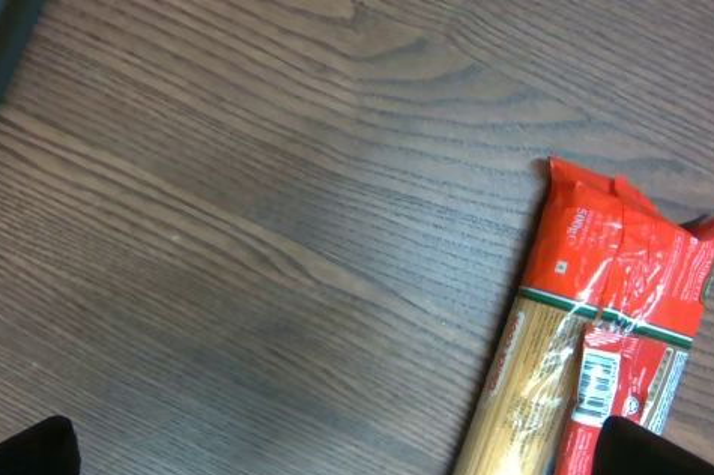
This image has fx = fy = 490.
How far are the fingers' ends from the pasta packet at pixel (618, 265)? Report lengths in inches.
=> 7.1 in
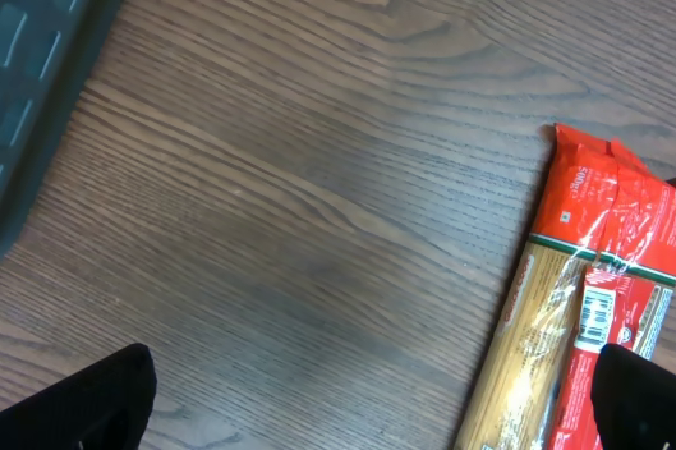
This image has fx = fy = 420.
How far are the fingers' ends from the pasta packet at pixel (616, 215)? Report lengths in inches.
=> 7.1 in
